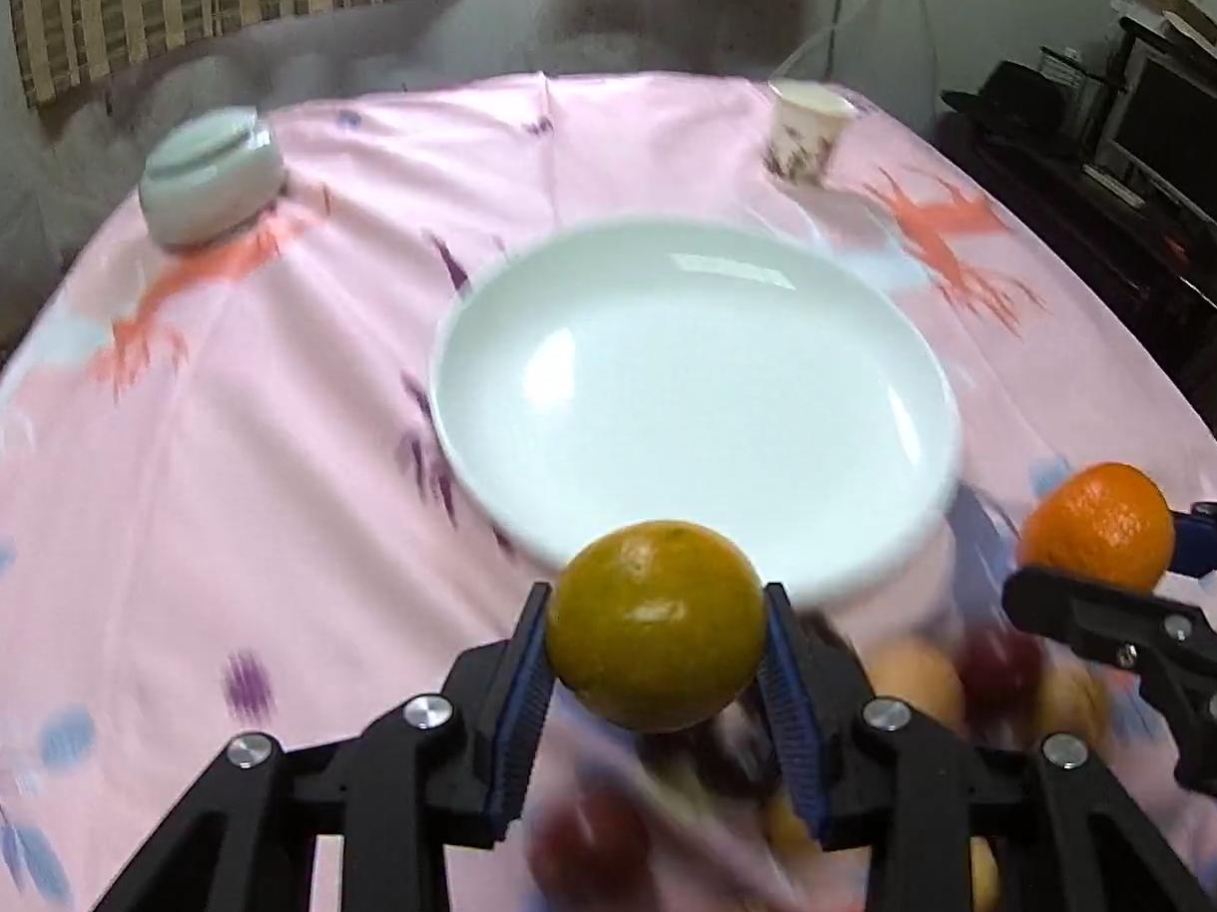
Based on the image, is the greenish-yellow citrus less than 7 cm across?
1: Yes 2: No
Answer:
1: Yes
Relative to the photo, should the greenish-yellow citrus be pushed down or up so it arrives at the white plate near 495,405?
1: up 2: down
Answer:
1: up
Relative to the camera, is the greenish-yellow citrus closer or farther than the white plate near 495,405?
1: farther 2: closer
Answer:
2: closer
